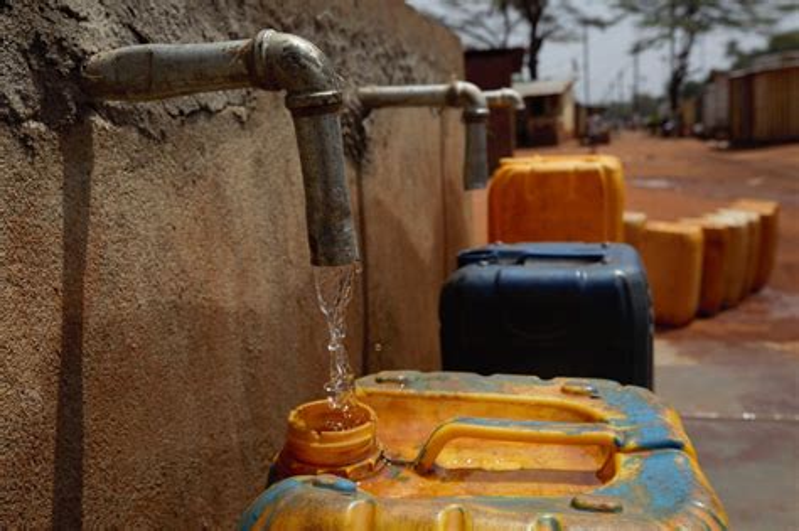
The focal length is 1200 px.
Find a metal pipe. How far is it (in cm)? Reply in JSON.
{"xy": [265, 75], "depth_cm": 73.8}
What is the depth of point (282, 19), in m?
1.012
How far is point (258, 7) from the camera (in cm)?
96.0
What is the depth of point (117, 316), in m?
0.762
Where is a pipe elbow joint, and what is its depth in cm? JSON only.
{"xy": [295, 73], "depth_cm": 72.8}
